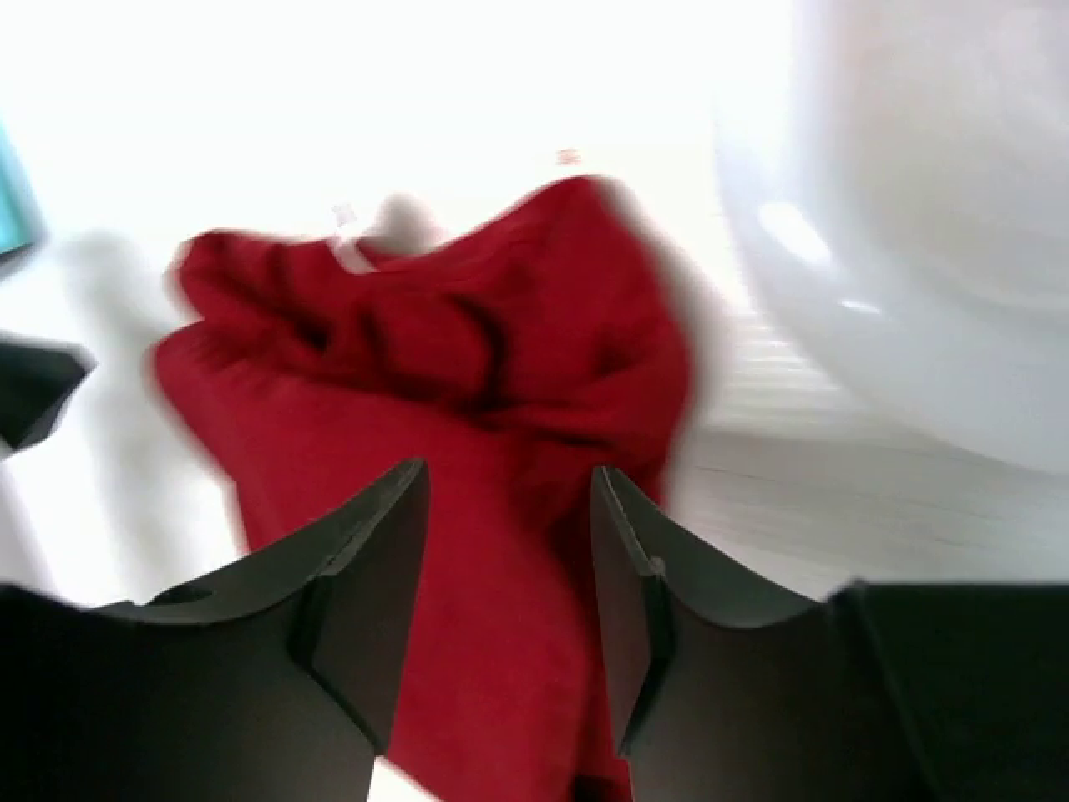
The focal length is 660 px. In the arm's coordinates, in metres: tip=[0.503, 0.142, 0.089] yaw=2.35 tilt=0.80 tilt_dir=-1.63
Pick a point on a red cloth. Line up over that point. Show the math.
Red cloth: at (513, 358)
Where the gripper would land: (619, 420)
Error right in the image ≈ -0.039 m
Error up in the image ≈ 0.012 m
Image right, in the arm's axes = (cos(yaw), sin(yaw)) = (cos(2.35), sin(2.35)) = (-0.703, 0.711)
Image up, in the arm's axes = (-sin(yaw), cos(yaw)) = (-0.711, -0.703)
Move = error right × image right + error up × image up = -0.039 × (-0.703, 0.711) + 0.012 × (-0.711, -0.703) = (0.019, -0.036) m
New position = tip + move = (0.503, 0.142) + (0.019, -0.036) = (0.522, 0.106) m
Distance to move = √(0.019² + (-0.036)²) = 0.041 m
Lined up already (within 0.02 m)? 0.041 ≥ 0.02, so no
